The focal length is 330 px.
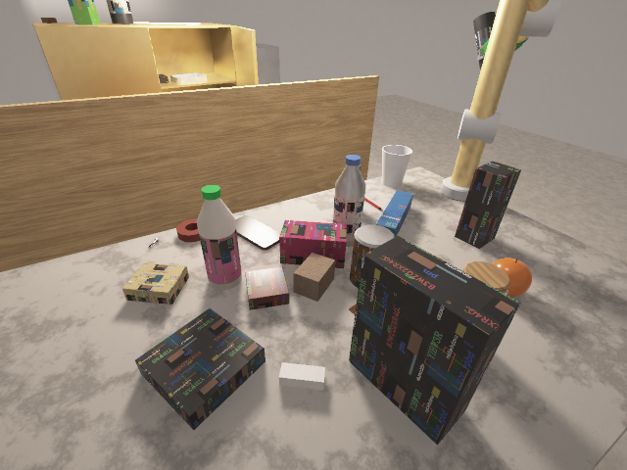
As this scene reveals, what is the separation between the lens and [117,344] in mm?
527

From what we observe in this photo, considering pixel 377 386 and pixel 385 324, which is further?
pixel 377 386

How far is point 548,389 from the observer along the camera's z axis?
18.91 inches

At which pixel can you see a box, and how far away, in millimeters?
(313, 276), 598 millimeters

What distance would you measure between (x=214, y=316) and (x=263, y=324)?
83 mm

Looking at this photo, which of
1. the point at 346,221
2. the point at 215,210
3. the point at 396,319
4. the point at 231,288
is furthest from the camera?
the point at 346,221

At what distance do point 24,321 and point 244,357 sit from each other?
39.6cm

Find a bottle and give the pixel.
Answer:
[350, 198]

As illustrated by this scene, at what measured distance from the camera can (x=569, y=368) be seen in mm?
509

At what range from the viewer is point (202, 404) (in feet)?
1.367

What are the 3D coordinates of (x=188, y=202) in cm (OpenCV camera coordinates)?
(-40.6, -10.7, 108.7)

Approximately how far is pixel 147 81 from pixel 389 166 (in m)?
1.102

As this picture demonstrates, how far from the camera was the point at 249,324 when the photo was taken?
0.566m

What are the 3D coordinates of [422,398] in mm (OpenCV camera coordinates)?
(132, 197, 404)

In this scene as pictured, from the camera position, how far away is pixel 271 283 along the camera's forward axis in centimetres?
61.2

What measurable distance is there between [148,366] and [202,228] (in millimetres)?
220

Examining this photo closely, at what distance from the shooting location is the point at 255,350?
19.08 inches

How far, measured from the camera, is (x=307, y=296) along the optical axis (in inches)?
24.36

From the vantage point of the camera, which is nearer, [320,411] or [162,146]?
[320,411]
